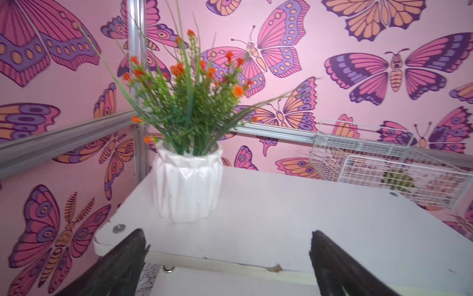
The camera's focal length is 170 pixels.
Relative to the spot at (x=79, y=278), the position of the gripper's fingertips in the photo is higher.
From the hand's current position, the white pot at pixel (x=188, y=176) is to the left.
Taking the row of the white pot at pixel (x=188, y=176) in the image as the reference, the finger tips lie below it.
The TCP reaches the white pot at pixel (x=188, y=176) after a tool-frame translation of 4.4 cm to the left, 2.2 cm down and 8.4 cm forward.
